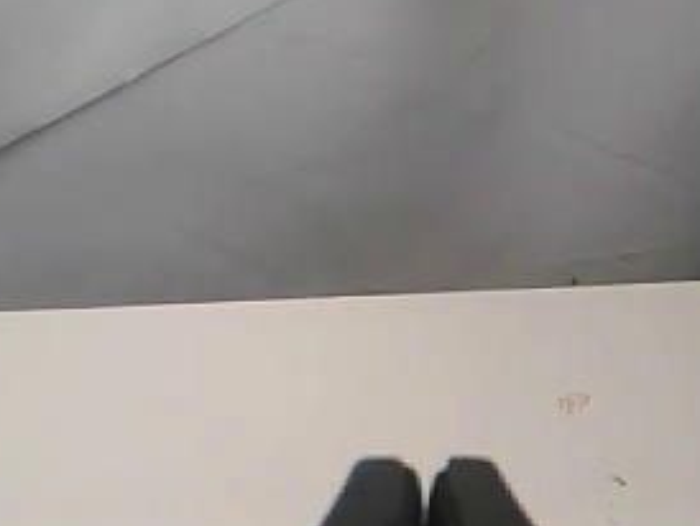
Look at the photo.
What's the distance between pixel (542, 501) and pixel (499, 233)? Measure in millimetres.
They're about 482 mm apart.

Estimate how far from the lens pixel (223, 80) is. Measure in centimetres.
Somewhere near 91.4 cm.

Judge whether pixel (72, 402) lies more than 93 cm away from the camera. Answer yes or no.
no

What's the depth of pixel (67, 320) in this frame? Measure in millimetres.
Approximately 699 mm.

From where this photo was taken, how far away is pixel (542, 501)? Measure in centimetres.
Approximately 50.4 cm.

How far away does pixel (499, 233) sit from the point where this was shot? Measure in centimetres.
Approximately 96.9 cm.

